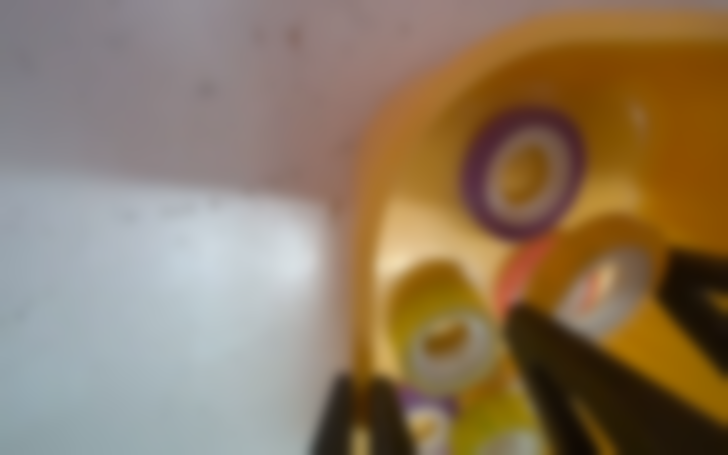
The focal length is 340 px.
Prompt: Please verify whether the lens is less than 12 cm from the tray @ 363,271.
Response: yes

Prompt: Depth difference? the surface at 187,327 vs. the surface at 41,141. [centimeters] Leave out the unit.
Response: 3.9

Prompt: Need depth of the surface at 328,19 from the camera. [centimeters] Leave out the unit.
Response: 11.5

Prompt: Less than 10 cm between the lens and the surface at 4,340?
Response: no

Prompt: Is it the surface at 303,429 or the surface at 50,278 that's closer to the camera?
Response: surface at 50,278

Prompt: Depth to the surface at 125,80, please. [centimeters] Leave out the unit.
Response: 11.0

